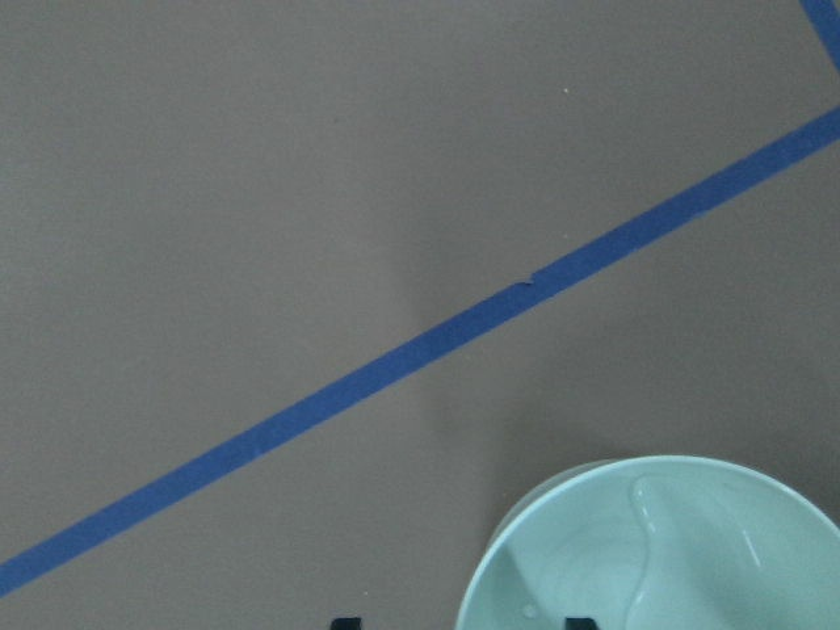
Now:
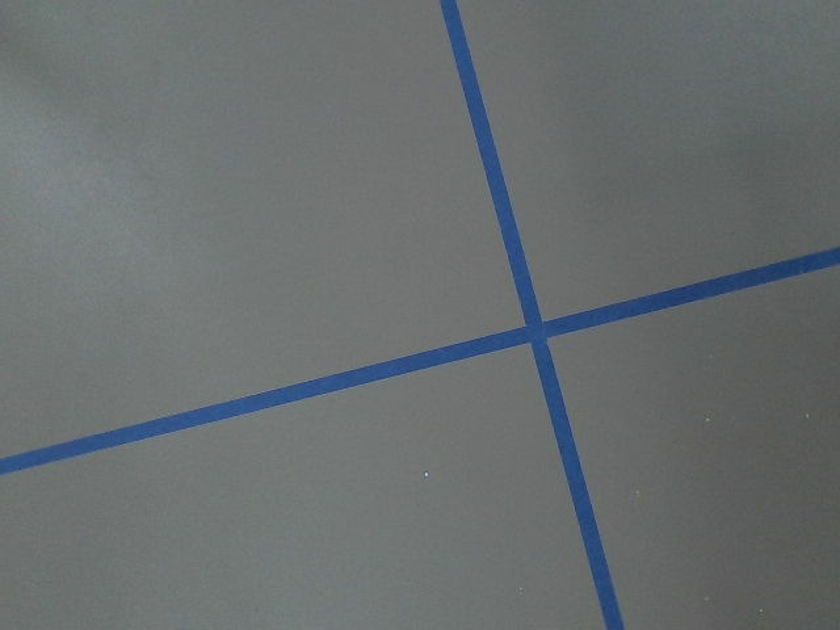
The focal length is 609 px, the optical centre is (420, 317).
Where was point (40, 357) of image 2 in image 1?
out of view
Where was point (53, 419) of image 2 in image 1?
out of view
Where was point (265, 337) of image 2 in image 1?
out of view
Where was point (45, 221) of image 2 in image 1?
out of view
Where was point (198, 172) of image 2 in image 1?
out of view
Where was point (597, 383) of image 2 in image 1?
out of view
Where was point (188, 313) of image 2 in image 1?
out of view
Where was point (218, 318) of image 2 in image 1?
out of view
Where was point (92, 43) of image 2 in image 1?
out of view
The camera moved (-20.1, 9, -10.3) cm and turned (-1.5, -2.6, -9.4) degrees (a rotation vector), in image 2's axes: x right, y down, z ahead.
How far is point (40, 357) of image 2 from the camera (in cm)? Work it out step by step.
Match in image 1: out of view, so can't triangulate
Depth: about 39.3 cm
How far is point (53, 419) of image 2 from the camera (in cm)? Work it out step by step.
Match in image 1: out of view, so can't triangulate
Depth: about 39.1 cm
